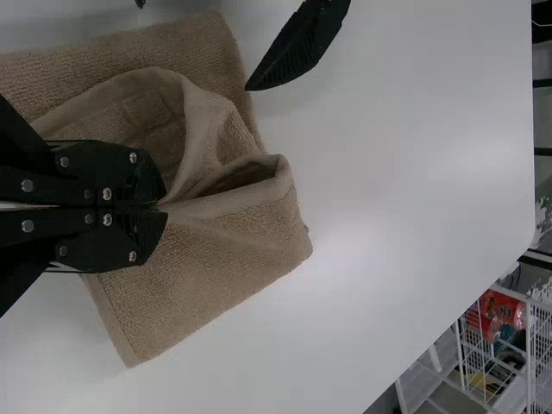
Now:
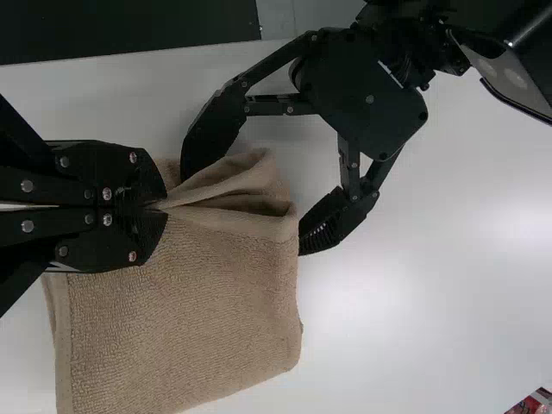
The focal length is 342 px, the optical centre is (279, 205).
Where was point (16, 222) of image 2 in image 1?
on the gripper
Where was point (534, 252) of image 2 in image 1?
[492, 124]
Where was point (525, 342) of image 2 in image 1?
[498, 217]
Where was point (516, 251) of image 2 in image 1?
[476, 123]
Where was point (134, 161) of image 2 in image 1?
on the gripper
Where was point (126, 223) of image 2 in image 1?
on the gripper
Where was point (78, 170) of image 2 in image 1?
on the gripper
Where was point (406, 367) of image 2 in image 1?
[396, 246]
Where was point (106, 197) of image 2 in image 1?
on the gripper
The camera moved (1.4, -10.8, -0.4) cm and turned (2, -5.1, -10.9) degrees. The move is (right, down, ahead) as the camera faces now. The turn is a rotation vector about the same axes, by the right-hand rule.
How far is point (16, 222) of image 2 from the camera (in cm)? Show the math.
Match in image 1: it moves with the camera, so can't triangulate
Estimated depth ≈ 10.4 cm
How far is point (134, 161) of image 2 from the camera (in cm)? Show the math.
Match in image 1: it moves with the camera, so can't triangulate
Estimated depth ≈ 14.7 cm
